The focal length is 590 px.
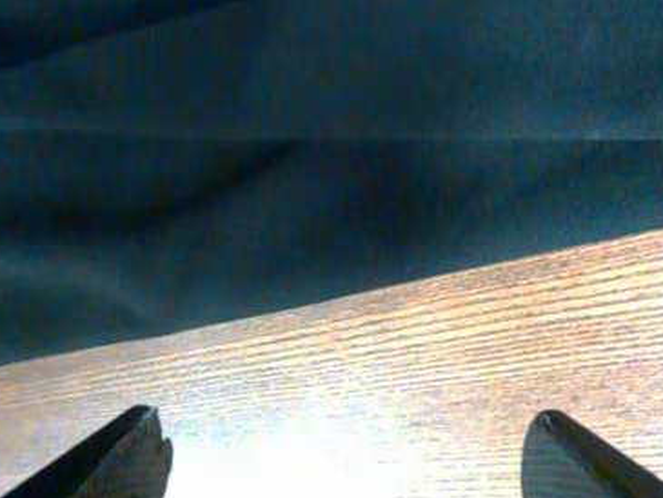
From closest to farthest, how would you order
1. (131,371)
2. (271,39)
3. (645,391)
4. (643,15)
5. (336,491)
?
1. (643,15)
2. (645,391)
3. (271,39)
4. (336,491)
5. (131,371)

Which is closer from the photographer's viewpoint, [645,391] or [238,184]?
[645,391]

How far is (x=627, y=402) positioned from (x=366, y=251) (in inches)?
3.18

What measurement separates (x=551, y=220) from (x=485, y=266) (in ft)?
0.080

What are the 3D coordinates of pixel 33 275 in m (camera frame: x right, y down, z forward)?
(-0.118, 0.010, 0.236)

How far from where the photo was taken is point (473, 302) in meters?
0.169

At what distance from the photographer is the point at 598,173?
0.142 meters

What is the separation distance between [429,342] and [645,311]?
6.0cm

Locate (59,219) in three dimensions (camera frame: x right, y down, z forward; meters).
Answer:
(-0.104, -0.012, 0.226)

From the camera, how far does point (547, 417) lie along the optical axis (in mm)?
89

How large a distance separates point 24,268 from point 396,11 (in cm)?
17.6

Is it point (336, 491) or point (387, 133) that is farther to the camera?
point (336, 491)

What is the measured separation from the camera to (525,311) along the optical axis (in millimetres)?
162

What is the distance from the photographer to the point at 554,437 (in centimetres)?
8.4

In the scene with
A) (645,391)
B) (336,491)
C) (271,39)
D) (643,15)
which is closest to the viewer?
(643,15)

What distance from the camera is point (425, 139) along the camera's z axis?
161mm

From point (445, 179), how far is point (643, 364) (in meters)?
0.070

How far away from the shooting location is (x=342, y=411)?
0.197 metres

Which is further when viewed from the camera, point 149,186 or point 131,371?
point 131,371

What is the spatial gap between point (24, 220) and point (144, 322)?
0.066 m

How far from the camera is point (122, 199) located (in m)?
0.214

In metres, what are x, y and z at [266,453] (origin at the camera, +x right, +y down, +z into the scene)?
(-0.023, 0.073, 0.216)

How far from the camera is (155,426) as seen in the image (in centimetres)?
9.5
